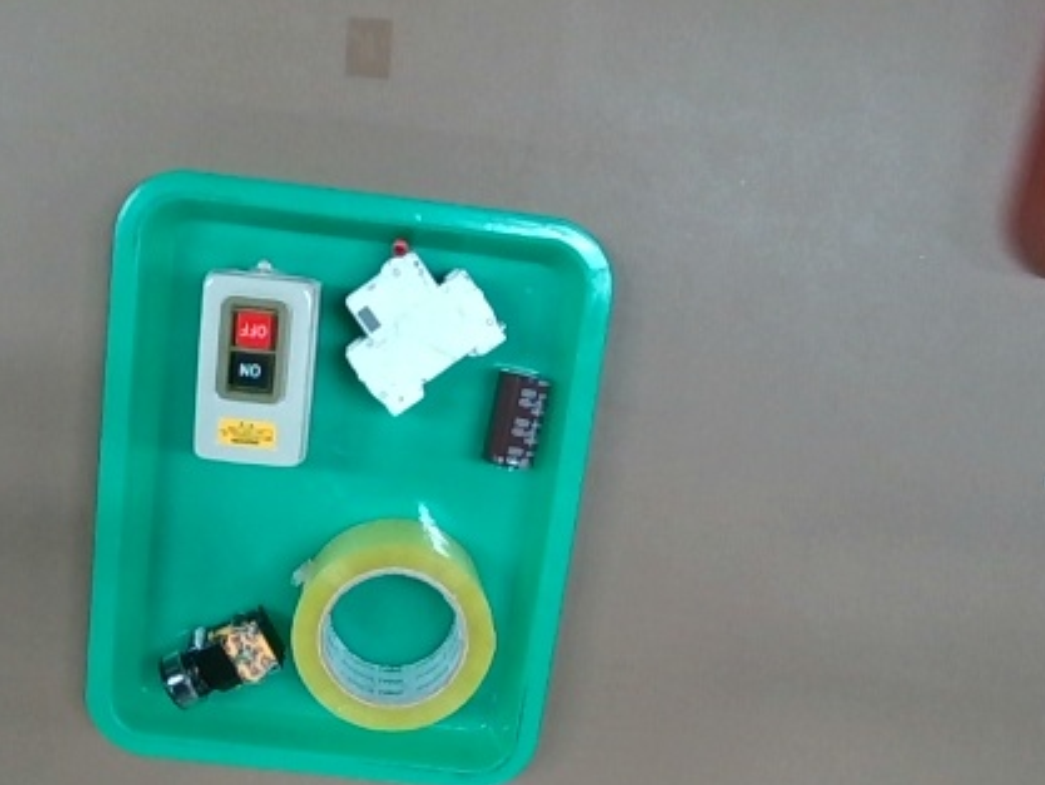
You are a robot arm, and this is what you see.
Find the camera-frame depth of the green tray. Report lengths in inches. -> That's 22.4 inches.
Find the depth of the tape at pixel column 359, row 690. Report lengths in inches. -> That's 21.6 inches.
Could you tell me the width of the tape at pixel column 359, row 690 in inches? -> Roughly 4.4 inches.
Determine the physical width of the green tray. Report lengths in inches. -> The green tray: about 10.5 inches.
